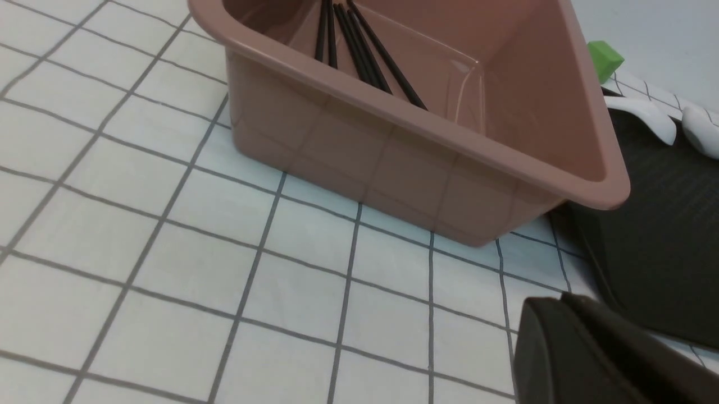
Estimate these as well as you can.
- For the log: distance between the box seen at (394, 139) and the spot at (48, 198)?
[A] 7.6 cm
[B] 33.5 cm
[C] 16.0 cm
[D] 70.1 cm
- C
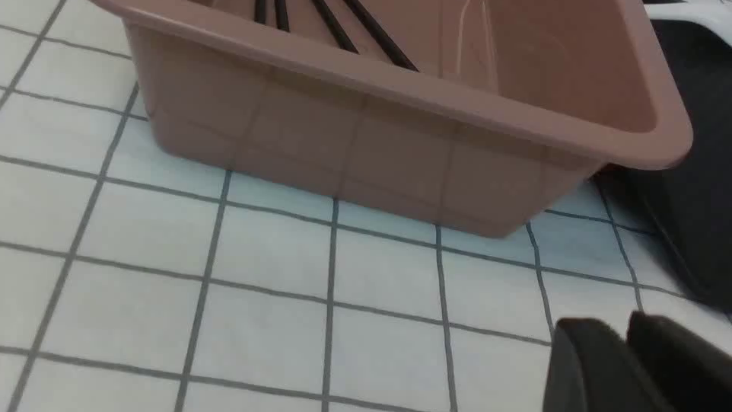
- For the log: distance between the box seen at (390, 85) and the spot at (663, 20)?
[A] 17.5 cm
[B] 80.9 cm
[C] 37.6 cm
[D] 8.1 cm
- C
